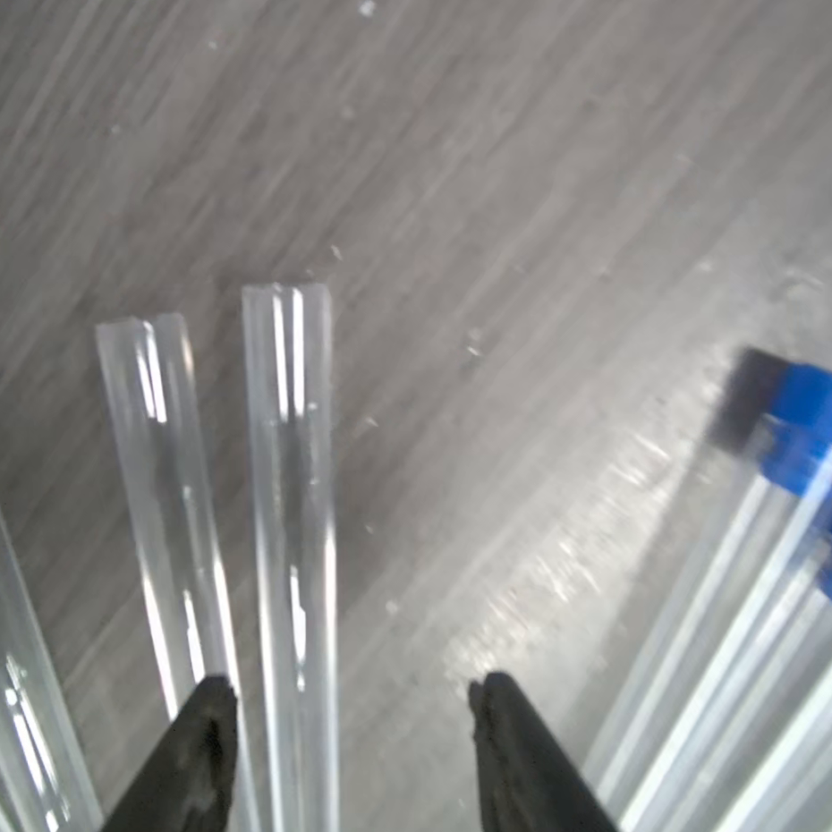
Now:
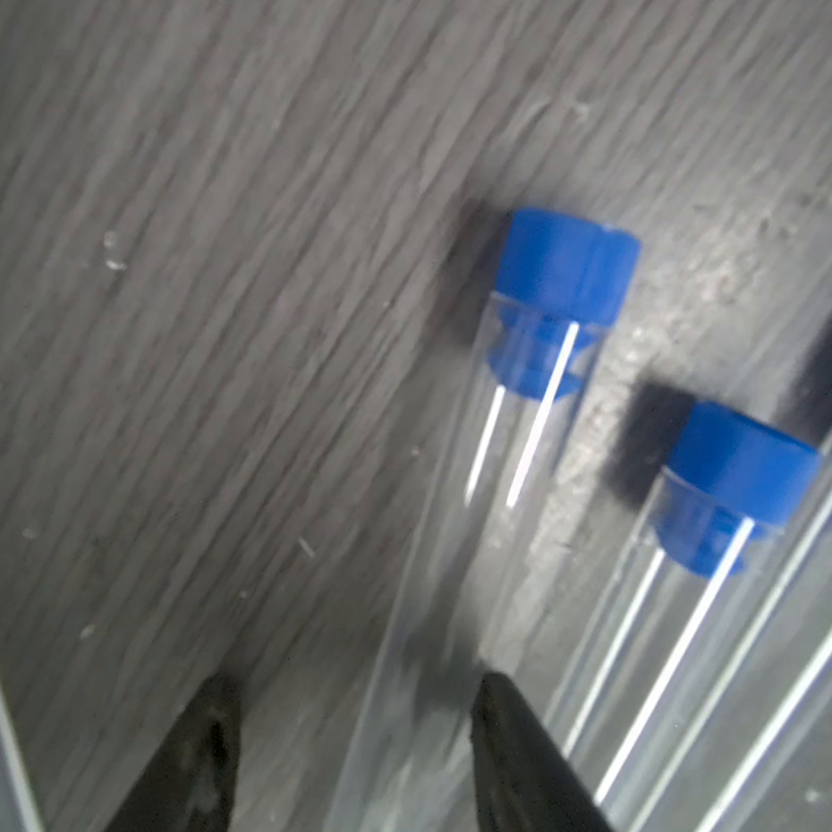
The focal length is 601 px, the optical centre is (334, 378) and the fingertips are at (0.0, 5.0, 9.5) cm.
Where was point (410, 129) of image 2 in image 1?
[697, 284]
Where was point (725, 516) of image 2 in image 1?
out of view
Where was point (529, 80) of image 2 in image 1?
[785, 262]
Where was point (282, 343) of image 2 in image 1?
[580, 418]
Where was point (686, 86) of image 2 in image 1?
out of view
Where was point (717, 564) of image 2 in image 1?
out of view
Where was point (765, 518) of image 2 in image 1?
out of view
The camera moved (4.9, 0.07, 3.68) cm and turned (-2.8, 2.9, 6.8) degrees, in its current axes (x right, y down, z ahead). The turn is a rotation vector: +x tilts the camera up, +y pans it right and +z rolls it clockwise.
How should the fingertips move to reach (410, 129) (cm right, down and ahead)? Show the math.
Match in image 1: (697, 284)
Lens distortion: small
Corrected for the turn = (697, 284) rotated by (2.8, -2.9, -6.8) degrees = (645, 217)
Shift in x = 645 - 410 = 235 px
Pixels from centre = 645 - 334 = 311 px
Depth = (focal length * move right - pixels from centre * move ahead) / shift = (601 * 4.9 - 311 * 3.68) / 235 = (2944.9 - 1144.48) / 235 = 1800.42 / 235 = 7.7 cm
Right of the camera: about 1.0 cm
Down from the camera: about -3.0 cm
From the fingertips = (right, down, depth) - fingertips = (1.0, -3.0, 7.7) - (0.0, 5.0, 9.5) = (1.0, -8.0, -1.8) cm
If I closed now, would that point be between the fingertips? no
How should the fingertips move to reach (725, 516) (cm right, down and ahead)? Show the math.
Match in image 1: out of view, so can't triangulate
Depth by eye: about 7.8 cm
Right of the camera = (x - centre x) * depth / focal length = (725 - 334) * 7.8 / 601 = 5.1 cm
Down from the camera = (y - centre y) * depth / focal length = (516 - 378) * 7.8 / 601 = 1.8 cm
From the fingertips = (right, down, depth) - fingertips = (5.1, 1.8, 7.8) - (0.0, 5.0, 9.5) = (5.1, -3.2, -1.7) cm
If I closed now, would that point be between the fingertips? no
